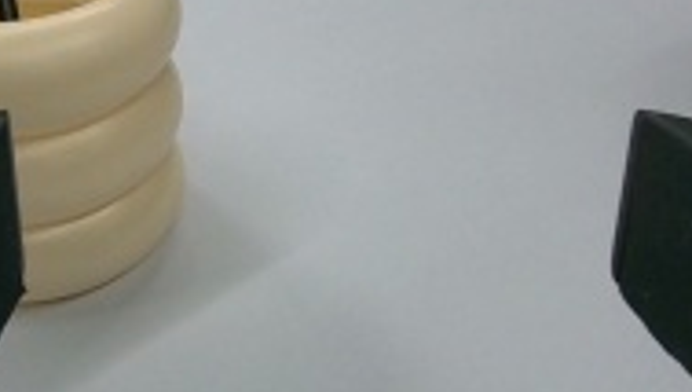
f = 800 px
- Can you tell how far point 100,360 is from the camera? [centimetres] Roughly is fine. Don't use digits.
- twenty-four centimetres
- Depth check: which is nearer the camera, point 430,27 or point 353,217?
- point 353,217
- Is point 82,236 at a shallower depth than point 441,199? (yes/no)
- yes
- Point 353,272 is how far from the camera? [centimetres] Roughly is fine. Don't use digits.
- twenty-eight centimetres
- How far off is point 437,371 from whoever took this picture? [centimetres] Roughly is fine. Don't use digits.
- twenty-five centimetres
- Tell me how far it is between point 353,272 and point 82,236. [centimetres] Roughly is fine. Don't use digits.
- nine centimetres
